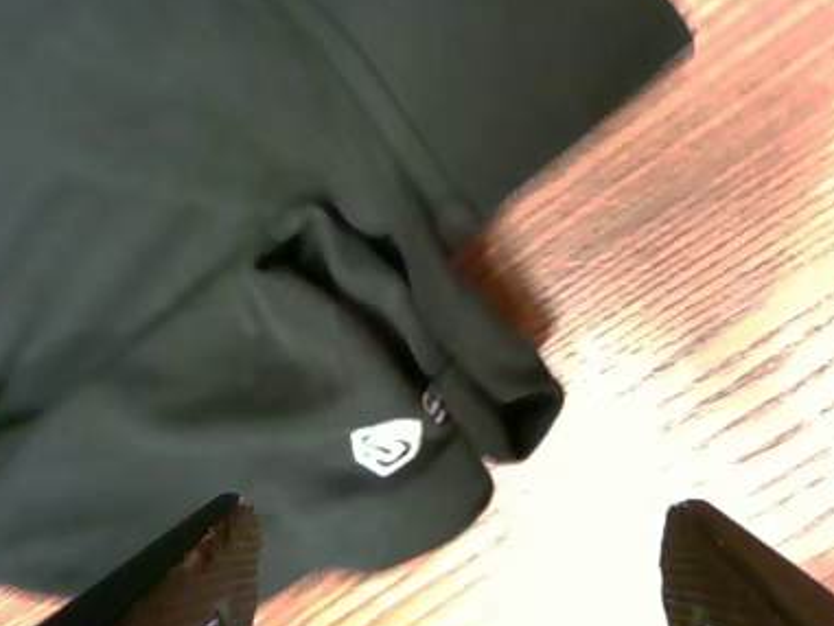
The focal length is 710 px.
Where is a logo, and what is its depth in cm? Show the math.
Pixel: (388, 441)
Edges: (356, 456), (422, 440)
Size in the image = √((422 - 356)² + (456 - 440)²) = 68 px
Real size ≈ 2.1 cm
Depth = focal length × real size / size in the image = 710 × 2.1 / 68 = 21.9 cm
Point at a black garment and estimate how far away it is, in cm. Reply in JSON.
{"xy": [160, 106], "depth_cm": 19.5}
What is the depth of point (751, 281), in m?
0.189
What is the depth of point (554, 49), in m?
0.177
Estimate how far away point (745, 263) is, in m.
0.188
